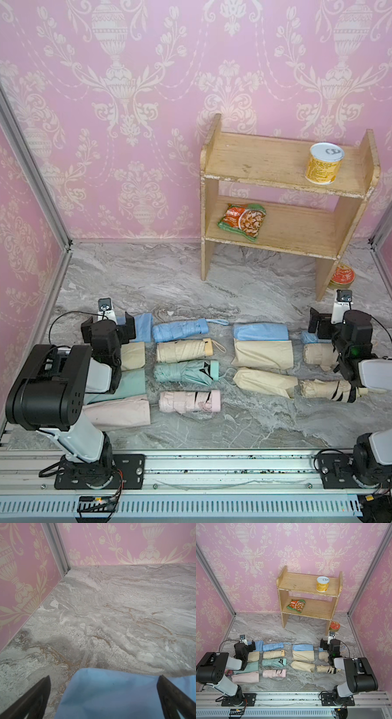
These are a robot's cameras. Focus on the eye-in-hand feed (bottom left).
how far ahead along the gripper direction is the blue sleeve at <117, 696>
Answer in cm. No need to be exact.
about 1 cm
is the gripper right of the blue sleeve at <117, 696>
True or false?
false
